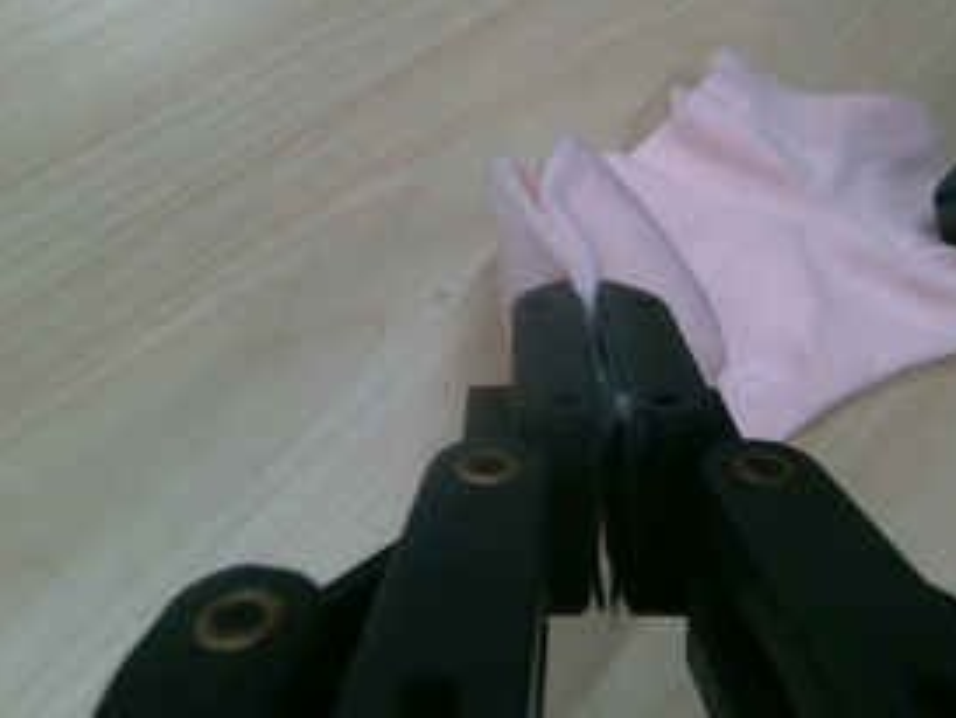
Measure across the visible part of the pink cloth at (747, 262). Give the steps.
Actual span ~ 8.2 cm
Edge pixels: (675, 115), (820, 410)
Span in the image = sqrt((820 - 675)**2 + (410 - 115)**2) = 329 px
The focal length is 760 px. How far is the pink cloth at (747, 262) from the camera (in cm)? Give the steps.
Depth = focal length * actual span / span in the image = 760 * 8.2 / 329 = 18.9 cm
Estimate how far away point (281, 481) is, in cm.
15.8
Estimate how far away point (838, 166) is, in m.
0.200
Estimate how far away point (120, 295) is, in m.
0.169
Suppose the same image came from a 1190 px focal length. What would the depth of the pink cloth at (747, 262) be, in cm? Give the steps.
Depth = focal length * actual span / span in the image = 1190 * 8.2 / 329 = 29.7 cm
